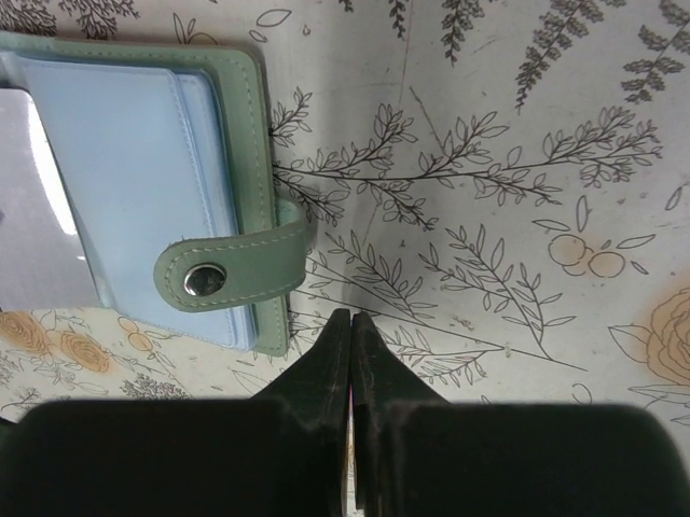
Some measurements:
The surface at 83,390 sits 25.1 centimetres from the camera.
Looking at the surface at 624,212 and the surface at 268,175, what sits nearer the lens is the surface at 624,212.
The surface at 563,43 sits 9.4 centimetres from the camera.
In the depth comparison of the surface at 560,372 and the surface at 666,201, the closer one is the surface at 666,201.
Relative to the camera, the surface at 260,173 sits at a depth of 12.9 centimetres.
